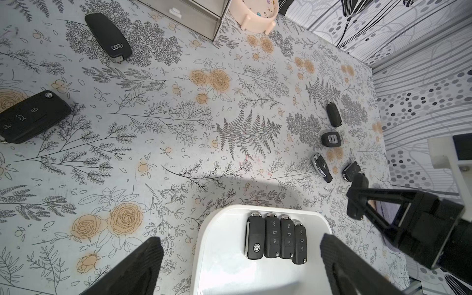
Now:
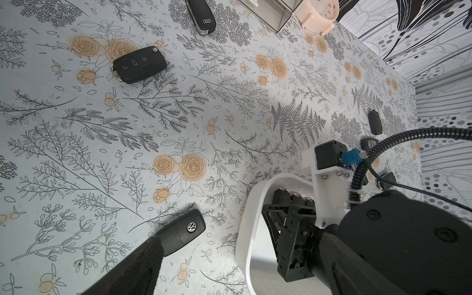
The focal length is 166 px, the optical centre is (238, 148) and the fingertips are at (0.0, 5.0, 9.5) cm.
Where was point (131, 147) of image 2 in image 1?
[37, 218]
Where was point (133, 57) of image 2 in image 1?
[17, 112]
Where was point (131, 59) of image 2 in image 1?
[15, 114]
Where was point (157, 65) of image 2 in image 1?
[56, 112]
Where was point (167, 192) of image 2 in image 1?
[95, 257]
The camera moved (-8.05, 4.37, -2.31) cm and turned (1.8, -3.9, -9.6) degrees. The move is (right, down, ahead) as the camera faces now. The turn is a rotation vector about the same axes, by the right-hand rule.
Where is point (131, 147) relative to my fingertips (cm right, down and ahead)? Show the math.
In image 1: (37, 218)
Lens distortion: small
Without the rotation = (37, 218) rotated by (-1.8, 3.9, 9.6) degrees = (53, 187)
Parallax in x = 53 − 131 = -78 px
Pixels from centre = 53 − 238 = -185 px
Depth = (focal length × move right − pixels from centre × move ahead) ÷ parallax = (166 × (-8.05) − (-185) × (-2.31)) ÷ (-78) = (-1336.3 − 427.35) ÷ (-78) = -1763.65 ÷ (-78) = 22.6 cm
Right of the camera = (x − centre x) × depth ÷ focal length = (131 − 238) × 22.6 ÷ 166 = -14.6 cm
Down from the camera = (y − centre y) × depth ÷ focal length = (147 − 148) × 22.6 ÷ 166 = -0.1 cm
Offset = (right, down, depth) − fingertips = (-14.6, -0.1, 22.6) − (0.0, 5.0, 9.5) = (-14.6, -5.1, 13.1) cm
Would the fingertips close on that exact spot? no
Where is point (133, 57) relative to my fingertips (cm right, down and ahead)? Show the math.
In image 1: (17, 112)
Lens distortion: small
Without the rotation = (17, 112) rotated by (-1.8, 3.9, 9.6) degrees = (55, 88)
Parallax in x = 55 − 133 = -78 px
Pixels from centre = 55 − 238 = -183 px
Depth = (focal length × move right − pixels from centre × move ahead) ÷ parallax = (166 × (-8.05) − (-183) × (-2.31)) ÷ (-78) = (-1336.3 − 422.73) ÷ (-78) = -1759.03 ÷ (-78) = 22.6 cm
Right of the camera ≈ -14.4 cm
Down from the camera ≈ -11.6 cm
Offset = (right, down, depth) − fingertips = (-14.4, -11.6, 22.6) − (0.0, 5.0, 9.5) = (-14.4, -16.6, 13.1) cm
Would the fingertips close on that exact spot? no
